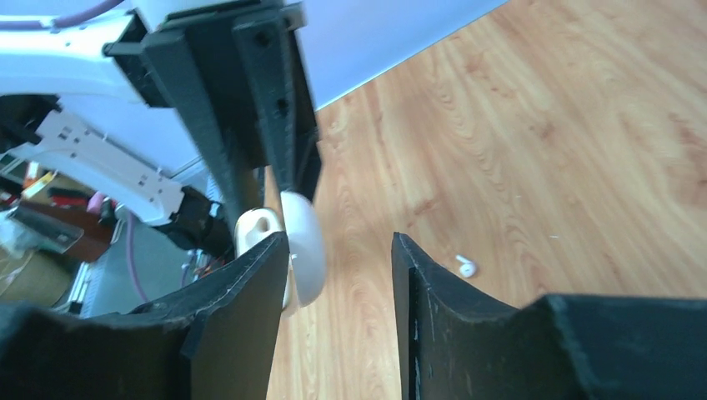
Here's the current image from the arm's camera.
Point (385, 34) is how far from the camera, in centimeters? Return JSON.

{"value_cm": 71}

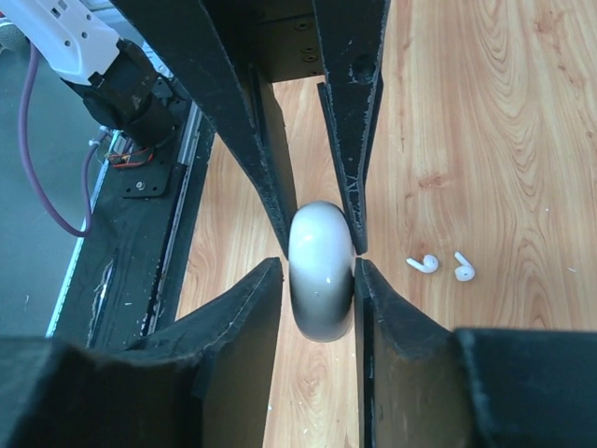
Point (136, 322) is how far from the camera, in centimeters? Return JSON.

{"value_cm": 47}

